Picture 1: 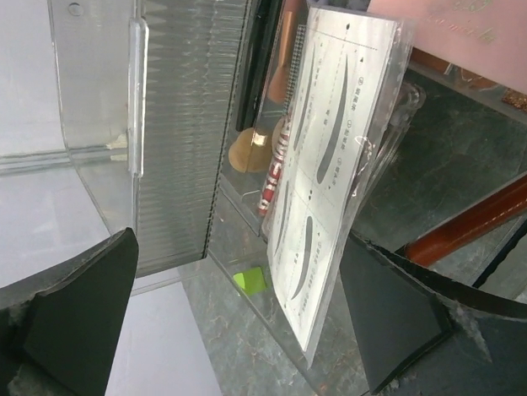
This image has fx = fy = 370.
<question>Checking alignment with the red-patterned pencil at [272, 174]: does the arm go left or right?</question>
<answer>The lateral correction needed for the red-patterned pencil at [272, 174] is to the right.</answer>
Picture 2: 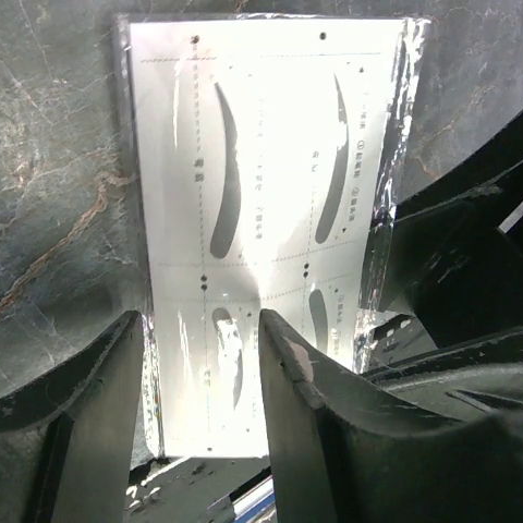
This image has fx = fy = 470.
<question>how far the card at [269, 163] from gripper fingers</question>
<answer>The distance from the fingertips to the card at [269, 163] is 2.1 in.</answer>
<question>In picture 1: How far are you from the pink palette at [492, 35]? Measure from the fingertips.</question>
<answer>The gap from the gripper tips to the pink palette at [492, 35] is around 4.4 in.</answer>
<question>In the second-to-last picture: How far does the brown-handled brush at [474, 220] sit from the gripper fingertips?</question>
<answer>The Euclidean distance from the gripper fingertips to the brown-handled brush at [474, 220] is 3.6 in.</answer>
